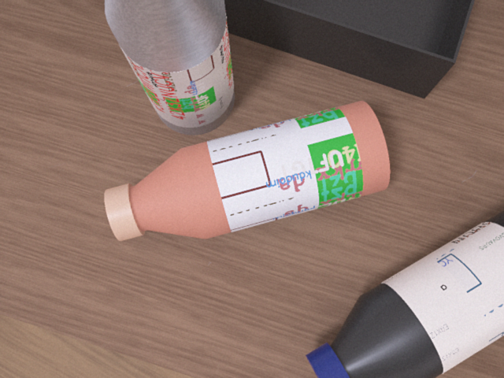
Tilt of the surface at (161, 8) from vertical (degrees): 23
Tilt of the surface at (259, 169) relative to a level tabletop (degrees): 5
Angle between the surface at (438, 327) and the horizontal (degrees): 2
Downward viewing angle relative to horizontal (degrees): 78
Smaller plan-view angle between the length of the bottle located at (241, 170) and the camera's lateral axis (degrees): 15
